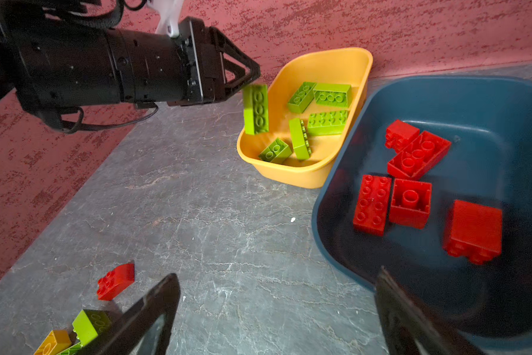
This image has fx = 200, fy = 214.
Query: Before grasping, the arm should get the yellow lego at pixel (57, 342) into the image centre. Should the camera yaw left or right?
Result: Left
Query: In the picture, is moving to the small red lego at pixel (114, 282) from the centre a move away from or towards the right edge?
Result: Away from
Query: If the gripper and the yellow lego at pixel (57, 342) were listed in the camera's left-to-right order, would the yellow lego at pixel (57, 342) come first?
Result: Yes
